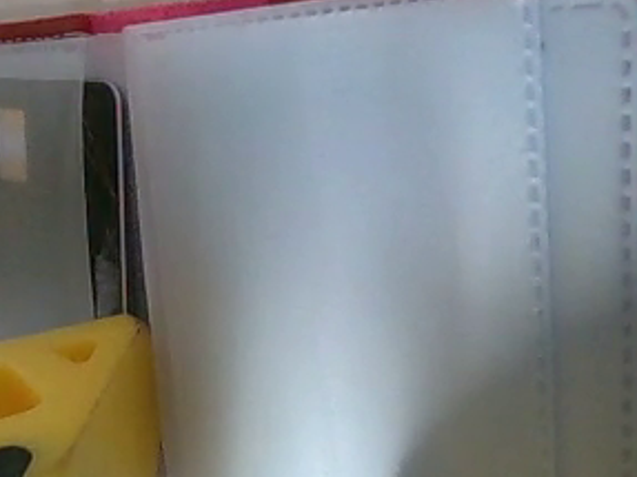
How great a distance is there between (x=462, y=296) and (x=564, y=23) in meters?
0.027

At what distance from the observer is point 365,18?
0.086 metres

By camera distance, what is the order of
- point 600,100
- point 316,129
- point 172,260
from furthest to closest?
point 172,260 → point 316,129 → point 600,100

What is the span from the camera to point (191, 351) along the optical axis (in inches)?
4.49

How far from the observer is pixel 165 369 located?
118 millimetres

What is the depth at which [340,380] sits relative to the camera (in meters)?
0.097

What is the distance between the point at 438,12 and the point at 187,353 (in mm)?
57

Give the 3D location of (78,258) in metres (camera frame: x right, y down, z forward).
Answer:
(-0.035, 0.003, 0.130)

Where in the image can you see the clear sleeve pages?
(340, 256)

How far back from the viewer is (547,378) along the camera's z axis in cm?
7.9

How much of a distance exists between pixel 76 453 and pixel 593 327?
0.052 m

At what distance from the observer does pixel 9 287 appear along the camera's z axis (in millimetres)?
146

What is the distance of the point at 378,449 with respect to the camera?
0.310ft

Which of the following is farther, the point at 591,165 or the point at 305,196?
the point at 305,196

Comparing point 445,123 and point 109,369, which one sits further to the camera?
point 109,369

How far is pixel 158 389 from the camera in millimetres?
120

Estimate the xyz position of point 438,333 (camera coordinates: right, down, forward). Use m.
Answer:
(0.012, 0.009, 0.086)

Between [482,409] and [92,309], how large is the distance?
0.221 feet
